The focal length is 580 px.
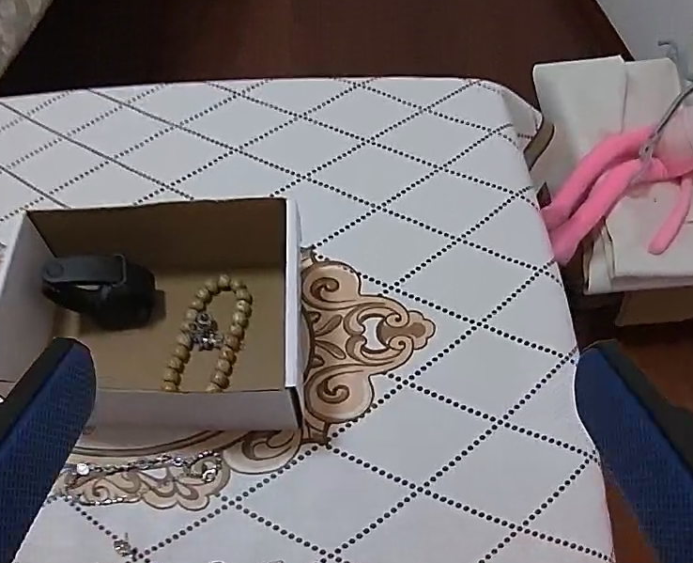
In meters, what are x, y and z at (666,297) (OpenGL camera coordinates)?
(0.443, -0.038, -0.723)

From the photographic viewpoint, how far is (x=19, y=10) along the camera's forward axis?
61.3 centimetres

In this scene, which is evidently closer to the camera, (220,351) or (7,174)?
(220,351)

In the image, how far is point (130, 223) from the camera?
344 mm

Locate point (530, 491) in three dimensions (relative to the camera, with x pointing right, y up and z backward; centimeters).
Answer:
(10.6, -12.6, -31.5)

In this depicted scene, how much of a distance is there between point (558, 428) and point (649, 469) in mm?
272

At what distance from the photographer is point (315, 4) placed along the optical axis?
51.25 inches

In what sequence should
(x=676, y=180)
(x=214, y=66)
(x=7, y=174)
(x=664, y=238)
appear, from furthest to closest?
(x=214, y=66) > (x=676, y=180) > (x=664, y=238) > (x=7, y=174)

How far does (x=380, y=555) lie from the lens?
29.9cm

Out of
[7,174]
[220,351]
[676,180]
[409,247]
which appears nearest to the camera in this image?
[220,351]

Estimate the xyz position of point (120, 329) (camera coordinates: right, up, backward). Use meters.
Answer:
(-0.149, -0.036, -0.366)

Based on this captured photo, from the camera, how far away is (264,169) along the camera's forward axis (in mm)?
440

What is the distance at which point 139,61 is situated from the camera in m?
1.188

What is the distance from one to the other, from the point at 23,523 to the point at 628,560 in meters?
0.831

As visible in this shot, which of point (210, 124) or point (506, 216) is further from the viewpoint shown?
point (210, 124)

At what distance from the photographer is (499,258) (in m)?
0.398

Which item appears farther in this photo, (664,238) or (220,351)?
(664,238)

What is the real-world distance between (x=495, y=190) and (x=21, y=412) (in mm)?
395

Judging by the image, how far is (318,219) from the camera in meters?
0.416

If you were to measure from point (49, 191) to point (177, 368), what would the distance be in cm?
20.3

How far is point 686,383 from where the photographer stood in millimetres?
792

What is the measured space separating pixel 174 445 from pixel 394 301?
0.552 feet

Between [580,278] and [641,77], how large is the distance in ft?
1.243
